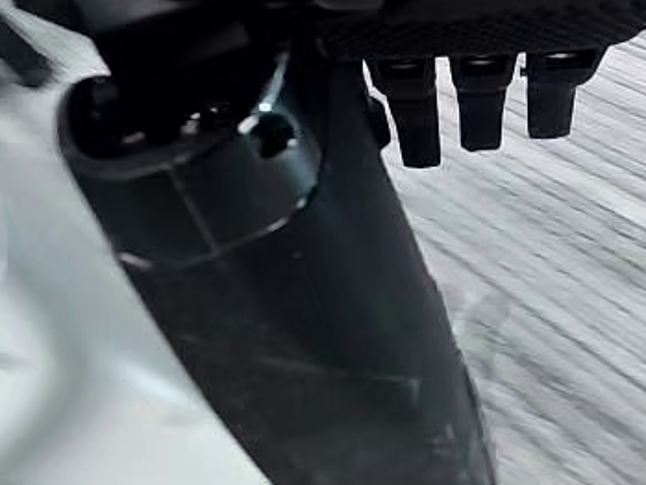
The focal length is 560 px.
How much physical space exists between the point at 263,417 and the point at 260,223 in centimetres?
3.4

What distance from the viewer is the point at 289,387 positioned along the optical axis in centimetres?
8.1

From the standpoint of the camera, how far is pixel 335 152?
0.07 metres

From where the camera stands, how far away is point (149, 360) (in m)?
0.15

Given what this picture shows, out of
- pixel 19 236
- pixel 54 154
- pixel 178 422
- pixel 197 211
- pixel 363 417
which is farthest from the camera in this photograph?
pixel 54 154

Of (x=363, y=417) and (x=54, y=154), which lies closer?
(x=363, y=417)

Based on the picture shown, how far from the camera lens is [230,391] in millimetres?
83

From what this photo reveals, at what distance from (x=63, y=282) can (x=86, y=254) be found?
0.01 meters

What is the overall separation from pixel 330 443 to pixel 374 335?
2.0 centimetres

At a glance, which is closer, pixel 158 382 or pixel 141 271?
pixel 141 271

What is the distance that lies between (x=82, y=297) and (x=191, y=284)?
78 mm

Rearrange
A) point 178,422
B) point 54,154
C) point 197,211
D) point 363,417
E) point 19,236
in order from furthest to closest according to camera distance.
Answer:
1. point 54,154
2. point 178,422
3. point 19,236
4. point 363,417
5. point 197,211

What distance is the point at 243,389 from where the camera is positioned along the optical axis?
8.2 centimetres

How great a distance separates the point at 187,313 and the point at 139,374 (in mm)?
86

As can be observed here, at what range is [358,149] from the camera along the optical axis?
0.07m

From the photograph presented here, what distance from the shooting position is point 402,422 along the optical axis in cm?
8.8

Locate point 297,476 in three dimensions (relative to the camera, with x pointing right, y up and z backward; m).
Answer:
(-0.003, -0.036, -0.094)

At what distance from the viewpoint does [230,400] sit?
85 mm

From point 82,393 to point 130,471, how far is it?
0.03 metres

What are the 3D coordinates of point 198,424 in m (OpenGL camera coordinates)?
(-0.032, -0.049, -0.166)

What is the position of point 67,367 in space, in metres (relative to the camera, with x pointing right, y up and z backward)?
(-0.053, -0.026, -0.136)

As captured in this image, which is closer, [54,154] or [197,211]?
[197,211]

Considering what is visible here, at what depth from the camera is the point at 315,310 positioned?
0.07m
